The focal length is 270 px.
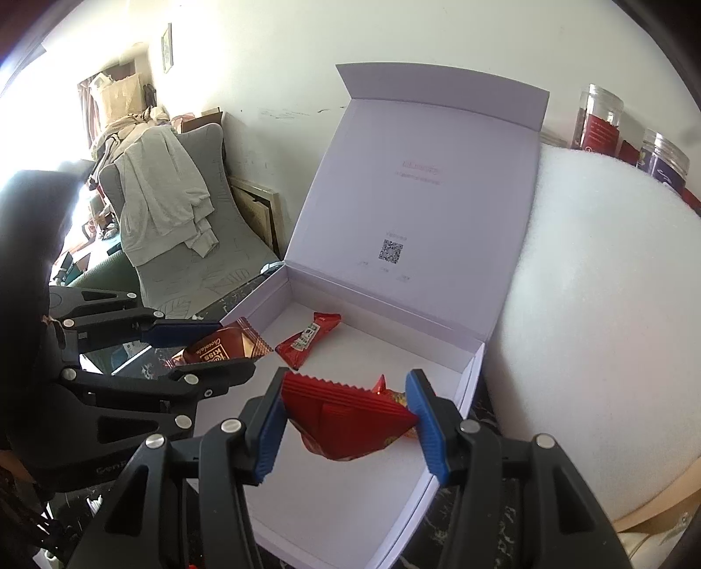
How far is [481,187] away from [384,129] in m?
0.124

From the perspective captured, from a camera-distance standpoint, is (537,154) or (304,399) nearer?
(304,399)

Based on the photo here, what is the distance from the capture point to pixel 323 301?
30.2cm

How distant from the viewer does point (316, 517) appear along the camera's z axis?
16.6 centimetres

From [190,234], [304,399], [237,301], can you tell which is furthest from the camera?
[190,234]

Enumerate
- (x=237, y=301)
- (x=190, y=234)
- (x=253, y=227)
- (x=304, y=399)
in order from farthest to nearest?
(x=253, y=227)
(x=190, y=234)
(x=237, y=301)
(x=304, y=399)

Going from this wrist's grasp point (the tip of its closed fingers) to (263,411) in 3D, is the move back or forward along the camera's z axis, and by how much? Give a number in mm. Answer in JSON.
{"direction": "back", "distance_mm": 46}

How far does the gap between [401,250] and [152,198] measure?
812 mm

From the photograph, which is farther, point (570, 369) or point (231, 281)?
point (231, 281)

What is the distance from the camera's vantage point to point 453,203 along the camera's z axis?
228mm

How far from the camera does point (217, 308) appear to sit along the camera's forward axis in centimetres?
33.3

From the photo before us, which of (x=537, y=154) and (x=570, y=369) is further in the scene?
(x=537, y=154)

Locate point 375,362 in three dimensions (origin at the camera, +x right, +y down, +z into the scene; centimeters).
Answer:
(2.6, 6.2, 27.4)

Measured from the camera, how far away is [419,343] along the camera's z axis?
265 mm

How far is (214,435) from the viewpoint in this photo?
67 mm

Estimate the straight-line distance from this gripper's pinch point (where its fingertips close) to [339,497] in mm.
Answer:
133

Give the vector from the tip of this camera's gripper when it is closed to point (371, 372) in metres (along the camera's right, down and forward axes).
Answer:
(0.021, 0.034, 0.137)

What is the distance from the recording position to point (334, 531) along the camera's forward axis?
15.7 cm

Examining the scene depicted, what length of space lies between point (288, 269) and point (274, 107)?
2.041ft

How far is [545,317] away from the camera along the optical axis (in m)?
0.171

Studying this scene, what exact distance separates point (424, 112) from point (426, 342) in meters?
0.252

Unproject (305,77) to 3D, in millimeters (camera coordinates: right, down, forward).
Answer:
(-109, -547, 477)

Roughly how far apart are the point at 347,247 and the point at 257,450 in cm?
22.6

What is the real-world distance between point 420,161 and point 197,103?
1.363 meters

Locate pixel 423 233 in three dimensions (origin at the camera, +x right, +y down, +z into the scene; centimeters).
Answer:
(6.8, -6.4, 24.0)

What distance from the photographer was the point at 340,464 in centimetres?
20.0

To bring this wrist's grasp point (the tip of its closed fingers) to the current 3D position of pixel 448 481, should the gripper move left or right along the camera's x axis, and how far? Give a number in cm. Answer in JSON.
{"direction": "right", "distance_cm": 2.7}
